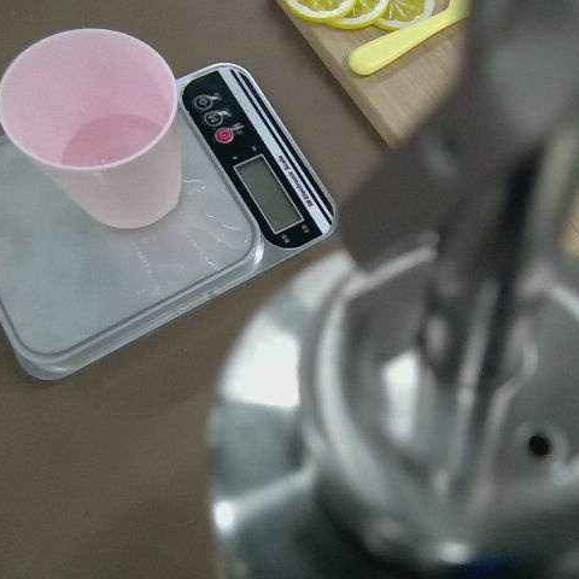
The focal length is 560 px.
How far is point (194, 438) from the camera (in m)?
0.33
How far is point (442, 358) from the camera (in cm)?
10.3
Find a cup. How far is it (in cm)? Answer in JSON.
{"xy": [86, 99], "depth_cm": 29.1}
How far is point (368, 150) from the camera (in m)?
0.40
